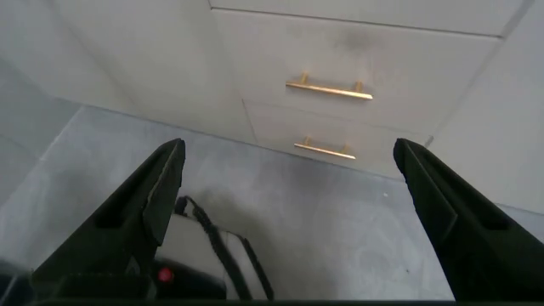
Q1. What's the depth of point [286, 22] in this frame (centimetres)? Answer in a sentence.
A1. Relative to the camera, point [286, 22] sits at a depth of 39.6 cm.

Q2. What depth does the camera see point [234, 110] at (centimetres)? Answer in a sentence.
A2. The distance between the lens and point [234, 110] is 68.3 cm.

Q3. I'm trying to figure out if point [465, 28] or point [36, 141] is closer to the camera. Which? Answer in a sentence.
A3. Checking point [465, 28] against point [36, 141], the one with less depth is point [465, 28].

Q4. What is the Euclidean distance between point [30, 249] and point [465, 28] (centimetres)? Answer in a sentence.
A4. The estimated distance from point [465, 28] to point [30, 249] is 128.1 cm.

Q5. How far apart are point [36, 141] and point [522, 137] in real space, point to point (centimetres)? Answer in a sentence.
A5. The straight-line distance between point [36, 141] and point [522, 137] is 140.8 cm.

